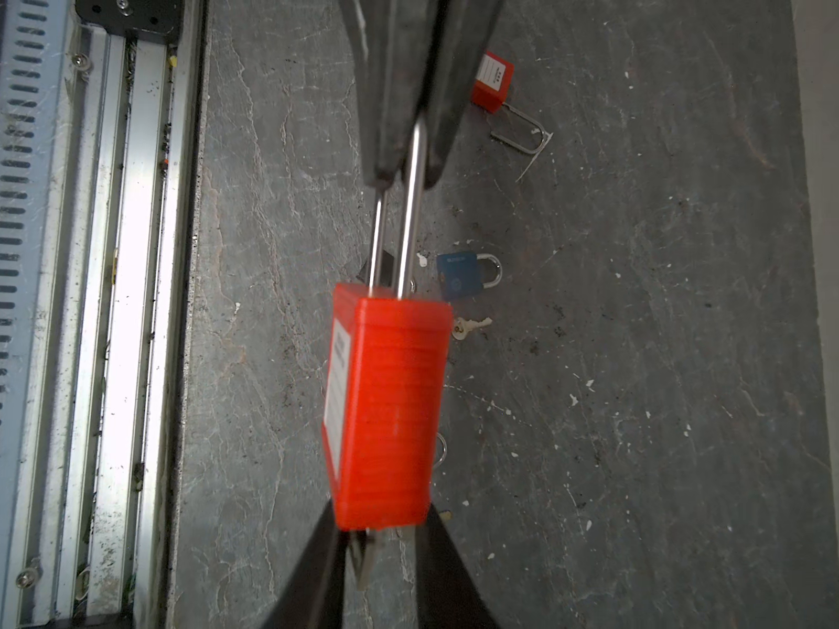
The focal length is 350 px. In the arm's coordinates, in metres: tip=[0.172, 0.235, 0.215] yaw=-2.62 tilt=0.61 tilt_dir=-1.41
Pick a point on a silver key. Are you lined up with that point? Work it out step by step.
Silver key: at (362, 561)
Going straight down, the gripper lands at: (317, 404)
Error right in the picture: about -0.008 m, ignoring height (the point only appears right of the landing spot because of the viewpoint)
Error up in the picture: about 0.001 m
Picture right, in the arm's axes = (cos(yaw), sin(yaw)) = (cos(-2.62), sin(-2.62)) = (-0.867, -0.498)
Picture up, in the arm's axes = (-sin(yaw), cos(yaw)) = (0.498, -0.867)
Move = error right * picture right + error up * picture up = -0.008 * (-0.867, -0.498) + 0.001 * (0.498, -0.867) = (0.007, 0.003) m
Target = tip + move = (0.172, 0.235) + (0.007, 0.003) = (0.179, 0.238) m
Length of the move = sqrt(0.007^2 + 0.003^2) = 0.008 m
Lined up (within 0.02 m)? 0.008 < 0.02, so yes
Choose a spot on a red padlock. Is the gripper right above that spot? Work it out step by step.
Red padlock: at (385, 414)
Going straight down, the gripper lands at: (317, 404)
Error right in the picture: about -0.005 m, ignoring height (the point only appears right of the landing spot because of the viewpoint)
Error up in the picture: about 0.029 m, ignoring height (the point only appears below the landing spot because of the viewpoint)
Picture right, in the arm's axes = (cos(yaw), sin(yaw)) = (cos(-2.62), sin(-2.62)) = (-0.867, -0.498)
Picture up, in the arm's axes = (-sin(yaw), cos(yaw)) = (0.498, -0.867)
Move = error right * picture right + error up * picture up = -0.005 * (-0.867, -0.498) + 0.029 * (0.498, -0.867) = (0.019, -0.023) m
Target = tip + move = (0.172, 0.235) + (0.019, -0.023) = (0.191, 0.212) m
Length of the move = sqrt(0.019^2 + (-0.023)^2) = 0.030 m
Lined up (within 0.02 m)? 0.030 >= 0.02, so no
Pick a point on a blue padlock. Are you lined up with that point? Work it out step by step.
Blue padlock: at (461, 273)
Going straight down, the gripper lands at: (317, 404)
Error right in the picture: about 0.124 m
Error up in the picture: about 0.105 m
Picture right, in the arm's axes = (cos(yaw), sin(yaw)) = (cos(-2.62), sin(-2.62)) = (-0.867, -0.498)
Picture up, in the arm's axes = (-sin(yaw), cos(yaw)) = (0.498, -0.867)
Move = error right * picture right + error up * picture up = 0.124 * (-0.867, -0.498) + 0.105 * (0.498, -0.867) = (-0.055, -0.153) m
Target = tip + move = (0.172, 0.235) + (-0.055, -0.153) = (0.117, 0.082) m
Length of the move = sqrt((-0.055)^2 + (-0.153)^2) = 0.163 m
Lined up (within 0.02 m)? 0.163 >= 0.02, so no
